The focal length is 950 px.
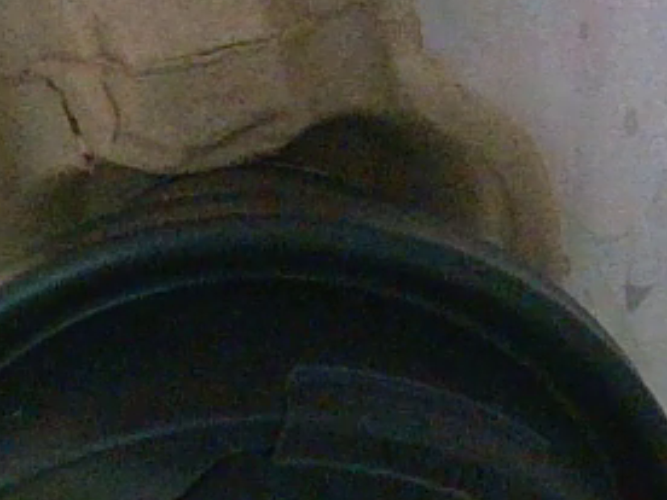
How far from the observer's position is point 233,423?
0.07m

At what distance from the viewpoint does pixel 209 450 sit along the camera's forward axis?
2.58 inches

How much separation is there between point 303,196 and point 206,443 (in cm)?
2.8

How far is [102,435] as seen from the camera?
0.07 m

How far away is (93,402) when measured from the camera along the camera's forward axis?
69 millimetres

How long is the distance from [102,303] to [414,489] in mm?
30

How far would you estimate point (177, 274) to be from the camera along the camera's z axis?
0.254 feet

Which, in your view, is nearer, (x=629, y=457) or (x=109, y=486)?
(x=109, y=486)

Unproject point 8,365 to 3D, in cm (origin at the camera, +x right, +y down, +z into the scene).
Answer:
(-2.8, 1.0, 7.8)

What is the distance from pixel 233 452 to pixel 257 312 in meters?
0.01

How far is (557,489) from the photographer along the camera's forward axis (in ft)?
0.23

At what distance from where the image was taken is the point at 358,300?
0.08 m

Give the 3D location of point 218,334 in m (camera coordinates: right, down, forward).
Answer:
(-0.009, 0.007, 0.074)

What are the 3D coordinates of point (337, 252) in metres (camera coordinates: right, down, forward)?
(0.000, 0.000, 0.078)

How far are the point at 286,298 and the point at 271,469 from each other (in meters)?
0.02

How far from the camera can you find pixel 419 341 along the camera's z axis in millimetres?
78

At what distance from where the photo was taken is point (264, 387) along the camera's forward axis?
69 millimetres
